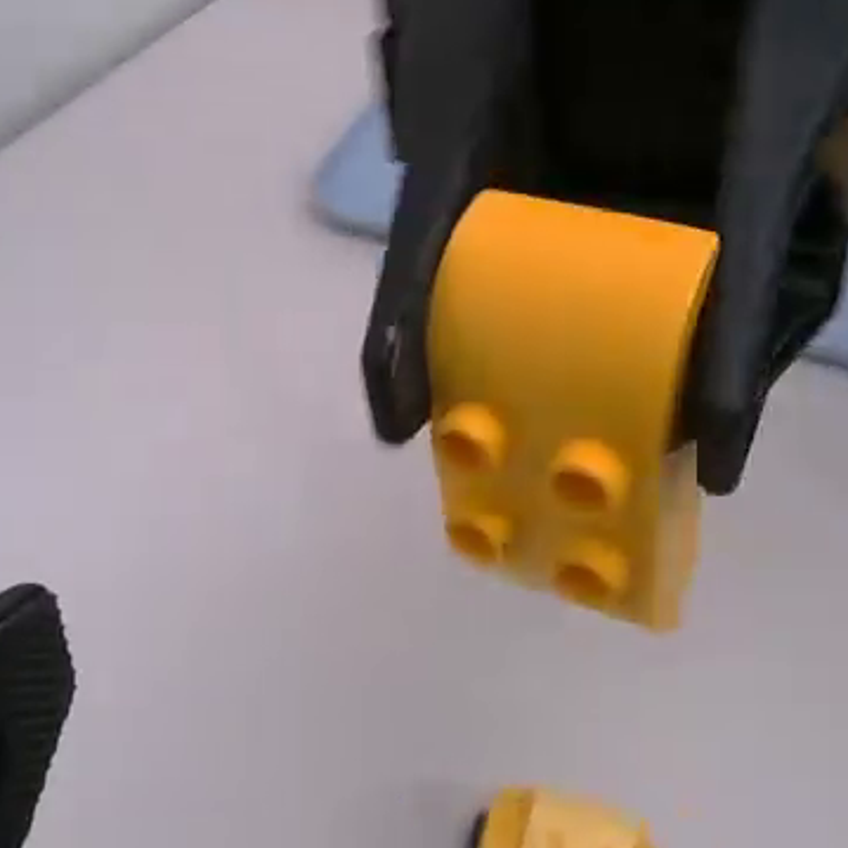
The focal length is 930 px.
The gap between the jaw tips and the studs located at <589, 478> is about 18 mm.
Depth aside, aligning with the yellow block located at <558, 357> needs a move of 5 mm to the right and 21 mm up.
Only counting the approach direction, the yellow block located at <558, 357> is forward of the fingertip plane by 19 mm.
